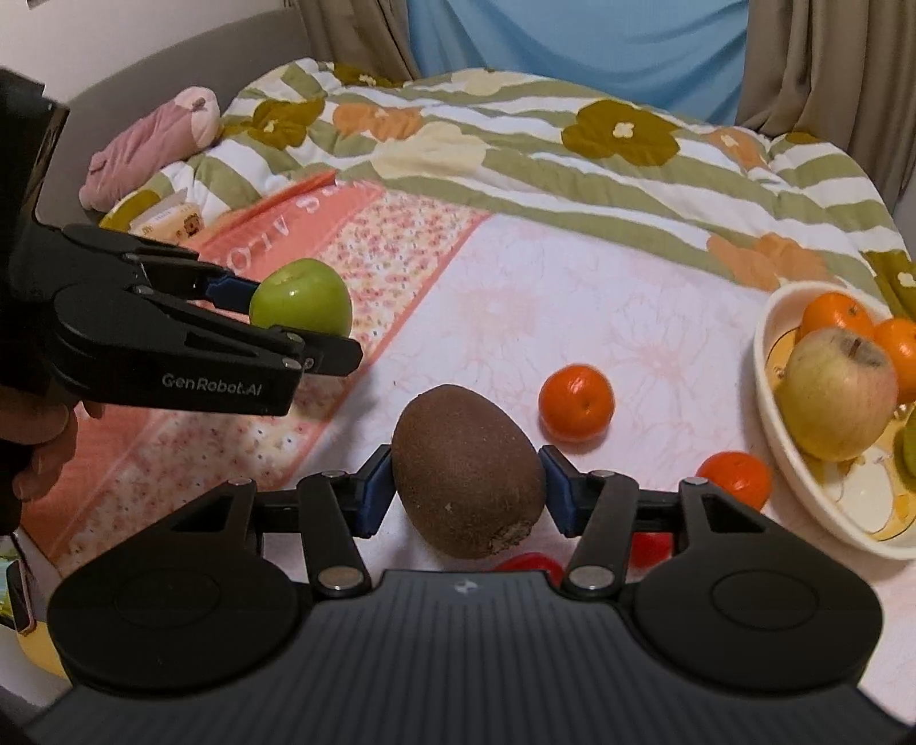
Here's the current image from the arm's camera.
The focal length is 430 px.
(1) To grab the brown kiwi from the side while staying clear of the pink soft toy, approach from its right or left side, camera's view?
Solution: right
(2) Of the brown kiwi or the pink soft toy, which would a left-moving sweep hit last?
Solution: the pink soft toy
